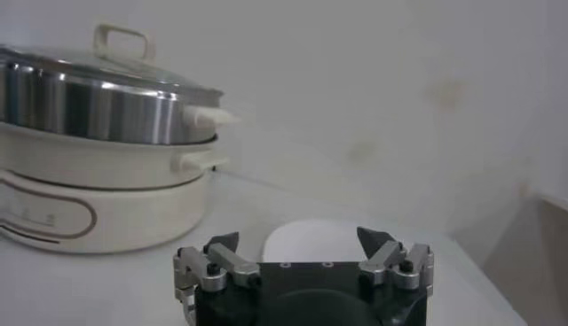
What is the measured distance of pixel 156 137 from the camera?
343mm

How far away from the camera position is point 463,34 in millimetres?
632

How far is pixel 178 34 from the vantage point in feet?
2.500

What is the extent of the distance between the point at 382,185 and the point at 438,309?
0.364 m

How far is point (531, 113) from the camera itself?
0.636 metres

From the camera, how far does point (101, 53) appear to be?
1.262ft

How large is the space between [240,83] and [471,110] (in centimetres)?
55.2

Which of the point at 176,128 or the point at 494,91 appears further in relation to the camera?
the point at 494,91

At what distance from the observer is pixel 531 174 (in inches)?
25.90

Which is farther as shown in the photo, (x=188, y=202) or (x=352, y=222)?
(x=352, y=222)

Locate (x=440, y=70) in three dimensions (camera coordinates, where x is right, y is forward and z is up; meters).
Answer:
(0.347, 0.652, 0.220)

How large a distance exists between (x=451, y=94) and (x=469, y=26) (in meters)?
0.146

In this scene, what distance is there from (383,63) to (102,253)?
651 mm

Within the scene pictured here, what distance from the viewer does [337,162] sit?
72.6 centimetres

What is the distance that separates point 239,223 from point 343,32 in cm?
49.3

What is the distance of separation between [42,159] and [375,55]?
642 mm

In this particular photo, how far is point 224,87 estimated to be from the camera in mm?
759

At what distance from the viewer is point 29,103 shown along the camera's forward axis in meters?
0.293

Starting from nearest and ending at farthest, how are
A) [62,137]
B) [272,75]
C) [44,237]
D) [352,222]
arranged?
[62,137] < [44,237] < [352,222] < [272,75]

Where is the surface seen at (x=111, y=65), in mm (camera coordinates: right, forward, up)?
(-199, 330, 117)

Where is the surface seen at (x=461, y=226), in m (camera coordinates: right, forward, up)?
(0.425, 0.704, -0.140)

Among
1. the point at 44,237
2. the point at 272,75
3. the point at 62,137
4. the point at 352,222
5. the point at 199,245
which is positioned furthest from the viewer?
the point at 272,75

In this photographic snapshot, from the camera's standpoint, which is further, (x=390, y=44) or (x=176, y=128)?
(x=390, y=44)
